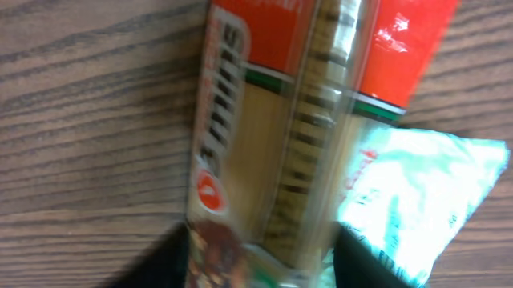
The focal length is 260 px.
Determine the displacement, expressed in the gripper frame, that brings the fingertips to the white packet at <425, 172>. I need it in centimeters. 8.3 cm right, 0.4 cm up, 3.8 cm forward
